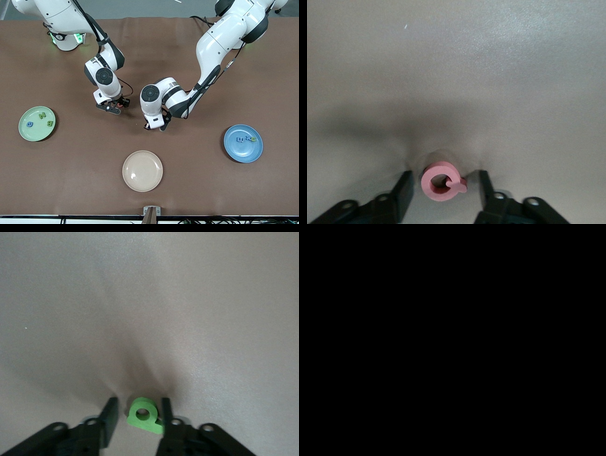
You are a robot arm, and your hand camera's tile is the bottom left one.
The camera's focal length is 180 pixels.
As far as I can tell, the small green letter at pixel (x=143, y=421) is 14.8 cm from the camera.
distance from the point at (x=282, y=342) to the small green letter at pixel (x=143, y=421) is roughly 13.3 cm
The distance between the camera and the point at (x=145, y=250) comes out to 14.0 cm.
The depth of the point at (x=196, y=385) is 15.4 cm.
The point at (x=282, y=342) lies at roughly 15.0 cm from the camera.
Depth comparison of the point at (x=222, y=431) and the point at (x=82, y=314): the farther is the point at (x=82, y=314).
The z-distance from the camera to the point at (x=36, y=431) is 15.8 cm.
The range from the camera to the point at (x=97, y=292) is 14.4 cm.
